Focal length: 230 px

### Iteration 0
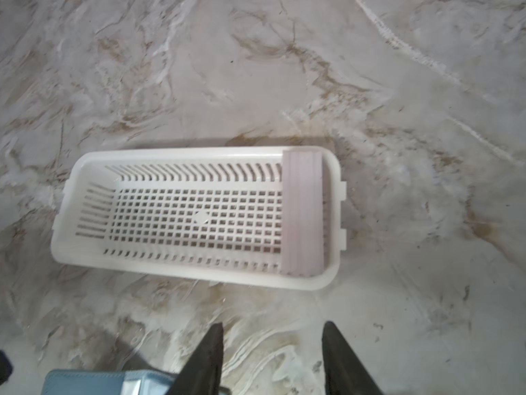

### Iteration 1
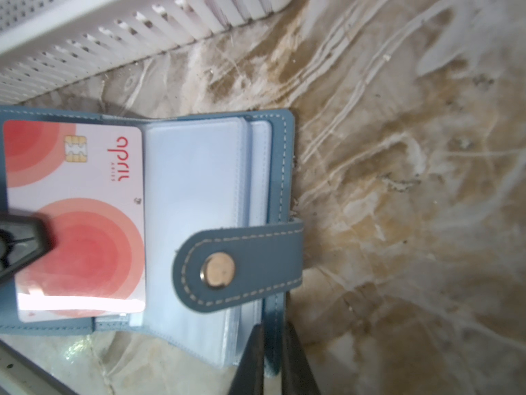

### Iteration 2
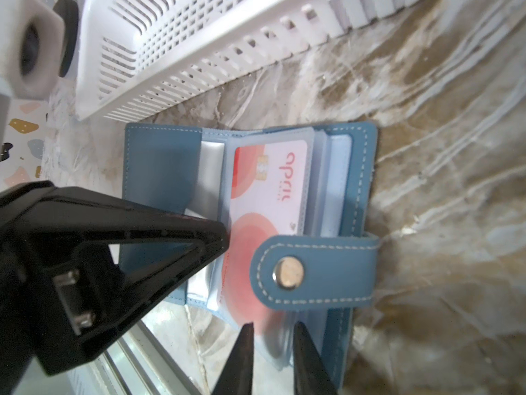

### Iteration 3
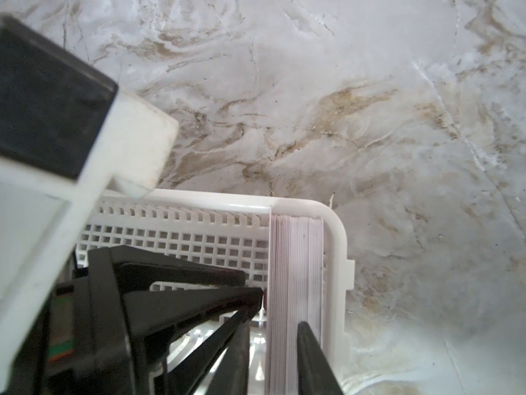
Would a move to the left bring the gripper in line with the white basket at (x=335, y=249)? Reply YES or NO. NO.
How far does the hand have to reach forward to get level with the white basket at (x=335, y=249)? 2.8 centimetres.
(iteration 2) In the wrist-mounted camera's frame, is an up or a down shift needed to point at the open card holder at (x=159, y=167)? Up.
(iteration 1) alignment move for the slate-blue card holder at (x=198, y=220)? Left: 3.0 centimetres and up: 3.9 centimetres.
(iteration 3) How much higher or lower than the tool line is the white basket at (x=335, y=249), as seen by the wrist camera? Up: 2.0 centimetres.
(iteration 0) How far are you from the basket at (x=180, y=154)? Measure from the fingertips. 17.8 centimetres.
